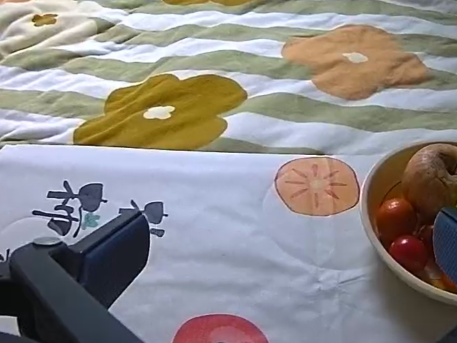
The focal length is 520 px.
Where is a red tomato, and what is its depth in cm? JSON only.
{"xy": [394, 221], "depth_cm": 41.7}
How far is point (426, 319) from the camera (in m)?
0.37
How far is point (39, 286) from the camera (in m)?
0.08
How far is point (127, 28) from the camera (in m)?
1.11
